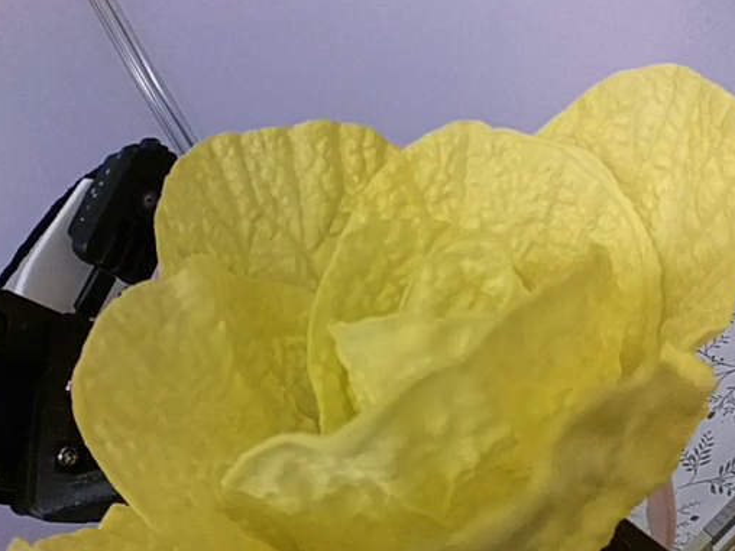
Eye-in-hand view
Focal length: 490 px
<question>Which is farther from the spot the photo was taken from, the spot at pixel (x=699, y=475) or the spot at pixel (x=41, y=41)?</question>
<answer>spot at pixel (x=41, y=41)</answer>
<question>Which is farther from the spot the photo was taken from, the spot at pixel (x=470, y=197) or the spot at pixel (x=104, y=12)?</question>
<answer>spot at pixel (x=104, y=12)</answer>
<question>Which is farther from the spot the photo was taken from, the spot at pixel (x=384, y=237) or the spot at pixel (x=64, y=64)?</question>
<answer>spot at pixel (x=64, y=64)</answer>
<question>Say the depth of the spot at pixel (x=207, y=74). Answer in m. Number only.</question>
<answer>0.712</answer>
